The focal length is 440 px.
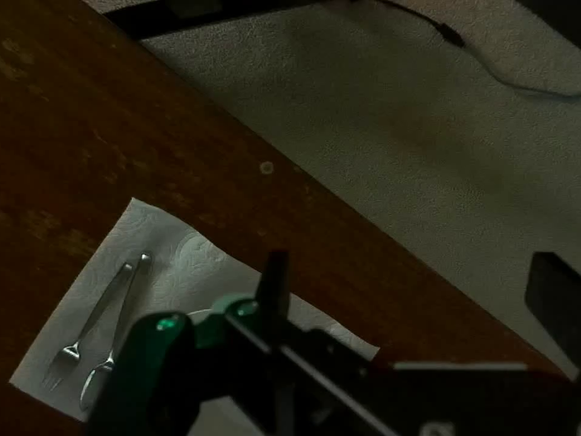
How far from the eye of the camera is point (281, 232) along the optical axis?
0.519m

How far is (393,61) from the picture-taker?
1220 millimetres

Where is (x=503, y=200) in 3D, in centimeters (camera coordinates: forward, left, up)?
(130.7, -64.8, 5.4)

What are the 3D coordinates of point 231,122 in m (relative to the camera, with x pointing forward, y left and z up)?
(0.494, 0.064, 0.105)

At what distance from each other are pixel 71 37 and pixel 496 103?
1135mm

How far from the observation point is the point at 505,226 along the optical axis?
132.4cm

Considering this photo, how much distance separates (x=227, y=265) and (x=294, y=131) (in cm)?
80.6

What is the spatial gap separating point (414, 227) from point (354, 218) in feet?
2.826

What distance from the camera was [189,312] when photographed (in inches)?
20.71

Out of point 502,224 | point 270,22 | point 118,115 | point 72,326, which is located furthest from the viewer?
point 502,224

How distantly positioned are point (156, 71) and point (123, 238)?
186mm

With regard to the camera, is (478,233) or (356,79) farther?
(478,233)

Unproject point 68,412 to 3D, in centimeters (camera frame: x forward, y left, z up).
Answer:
(55.8, 26.7, -23.6)

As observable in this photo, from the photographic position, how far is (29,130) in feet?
1.611

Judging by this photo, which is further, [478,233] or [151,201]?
[478,233]

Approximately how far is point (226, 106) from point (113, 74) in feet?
2.550

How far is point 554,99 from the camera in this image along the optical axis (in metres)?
1.245

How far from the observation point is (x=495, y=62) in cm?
122.1

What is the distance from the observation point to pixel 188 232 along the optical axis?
1.690 ft

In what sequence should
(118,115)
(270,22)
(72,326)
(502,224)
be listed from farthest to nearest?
(502,224)
(270,22)
(72,326)
(118,115)

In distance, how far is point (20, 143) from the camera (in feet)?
1.619

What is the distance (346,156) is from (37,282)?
2.987 ft

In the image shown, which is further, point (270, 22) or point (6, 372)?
point (270, 22)
